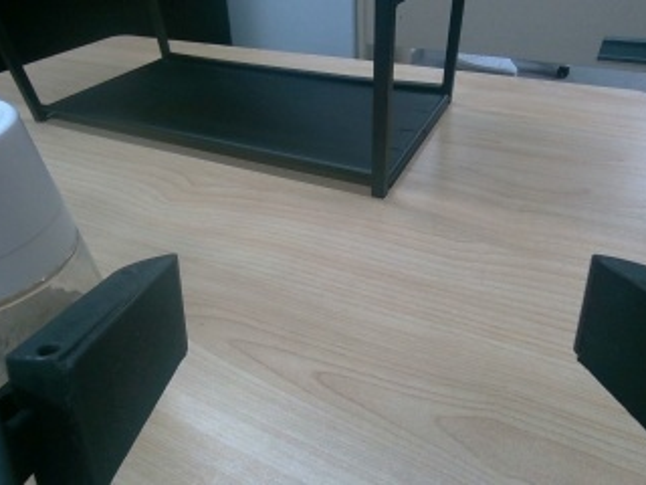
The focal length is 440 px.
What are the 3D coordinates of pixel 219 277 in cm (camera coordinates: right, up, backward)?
(-6.1, -2.1, -26.3)

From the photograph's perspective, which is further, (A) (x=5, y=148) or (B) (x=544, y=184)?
(B) (x=544, y=184)

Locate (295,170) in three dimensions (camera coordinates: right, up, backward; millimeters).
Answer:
(-22, 58, -357)

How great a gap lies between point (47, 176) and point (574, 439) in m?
0.22

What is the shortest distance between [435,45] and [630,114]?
3.643ft

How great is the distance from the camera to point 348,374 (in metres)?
0.20

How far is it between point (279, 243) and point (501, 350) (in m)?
0.15

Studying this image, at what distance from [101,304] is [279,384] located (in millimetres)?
144

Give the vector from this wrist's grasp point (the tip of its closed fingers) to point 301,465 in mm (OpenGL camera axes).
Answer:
(-22, -81, -61)

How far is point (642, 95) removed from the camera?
446mm

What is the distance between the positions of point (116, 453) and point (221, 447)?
0.408 feet

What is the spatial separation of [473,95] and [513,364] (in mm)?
345

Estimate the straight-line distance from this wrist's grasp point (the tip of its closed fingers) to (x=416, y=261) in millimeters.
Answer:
158

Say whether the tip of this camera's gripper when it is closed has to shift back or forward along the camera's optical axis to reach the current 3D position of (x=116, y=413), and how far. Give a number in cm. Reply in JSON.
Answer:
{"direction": "back", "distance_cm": 4.3}

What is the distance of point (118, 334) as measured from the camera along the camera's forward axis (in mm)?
68

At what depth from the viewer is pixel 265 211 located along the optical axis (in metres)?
0.32

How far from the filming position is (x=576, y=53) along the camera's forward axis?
4.120 feet

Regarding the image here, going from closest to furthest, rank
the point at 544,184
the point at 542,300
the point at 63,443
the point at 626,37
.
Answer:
the point at 63,443, the point at 542,300, the point at 544,184, the point at 626,37

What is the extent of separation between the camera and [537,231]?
28.0 cm

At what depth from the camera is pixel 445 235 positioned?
282mm

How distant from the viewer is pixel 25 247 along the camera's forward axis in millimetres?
142

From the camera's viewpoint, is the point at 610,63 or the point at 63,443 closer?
the point at 63,443

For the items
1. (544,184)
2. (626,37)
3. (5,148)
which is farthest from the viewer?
(626,37)

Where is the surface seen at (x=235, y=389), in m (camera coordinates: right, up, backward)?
(-0.040, -0.067, -0.202)

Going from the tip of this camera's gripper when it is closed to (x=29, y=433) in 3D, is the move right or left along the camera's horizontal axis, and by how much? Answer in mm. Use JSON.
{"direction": "left", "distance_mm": 52}

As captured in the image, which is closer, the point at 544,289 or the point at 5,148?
the point at 5,148

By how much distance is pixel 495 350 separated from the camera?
0.21m
